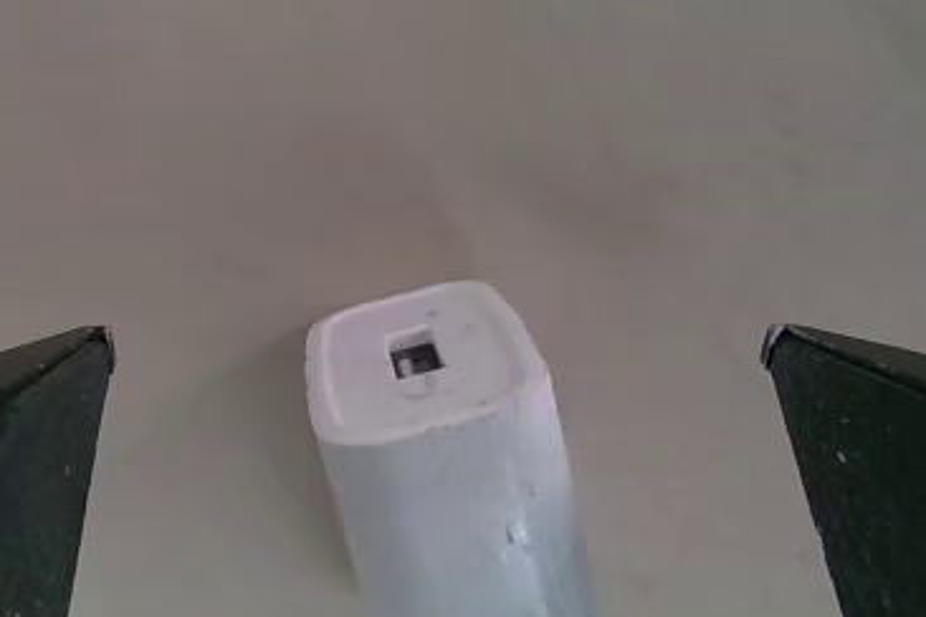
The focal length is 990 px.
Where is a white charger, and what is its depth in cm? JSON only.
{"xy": [464, 582], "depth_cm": 10.2}
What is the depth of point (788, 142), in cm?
12.1
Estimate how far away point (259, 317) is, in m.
0.12
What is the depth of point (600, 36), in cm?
11.6
